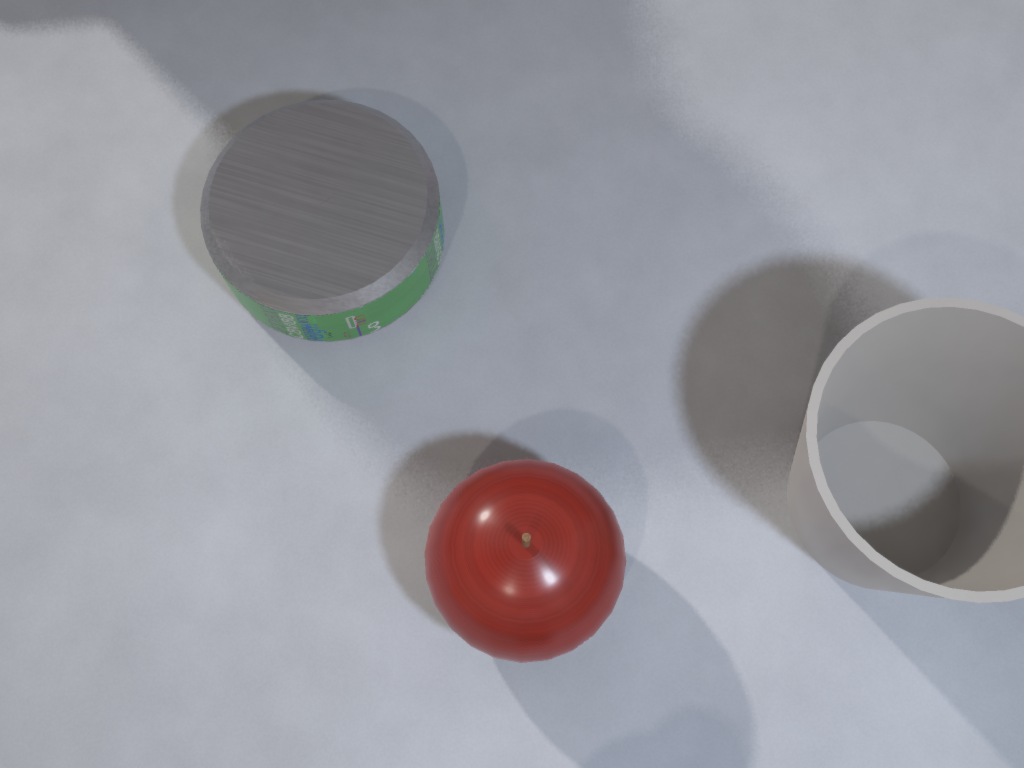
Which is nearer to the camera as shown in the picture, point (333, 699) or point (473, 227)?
point (333, 699)

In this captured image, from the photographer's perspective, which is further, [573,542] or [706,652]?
[706,652]

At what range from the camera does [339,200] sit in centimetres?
37.7

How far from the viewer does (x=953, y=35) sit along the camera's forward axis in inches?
17.27

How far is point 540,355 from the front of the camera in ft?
1.299

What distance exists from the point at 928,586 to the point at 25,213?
34.7 cm

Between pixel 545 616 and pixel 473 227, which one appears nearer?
pixel 545 616

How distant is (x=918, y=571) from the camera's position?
36.7 centimetres

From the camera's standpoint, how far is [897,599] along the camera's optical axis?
0.368 m

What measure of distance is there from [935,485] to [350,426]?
208 mm

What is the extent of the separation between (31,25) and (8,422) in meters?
0.171

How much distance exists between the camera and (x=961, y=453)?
370 millimetres

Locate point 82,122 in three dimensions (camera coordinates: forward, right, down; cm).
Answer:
(42.7, -17.1, -10.4)

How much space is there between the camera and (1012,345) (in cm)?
32.3

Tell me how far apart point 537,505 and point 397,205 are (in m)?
0.123

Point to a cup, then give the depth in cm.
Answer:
(918, 454), 38.0 cm

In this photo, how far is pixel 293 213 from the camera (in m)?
0.375

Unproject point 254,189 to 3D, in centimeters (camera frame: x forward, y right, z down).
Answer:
(37.8, -9.1, -6.9)
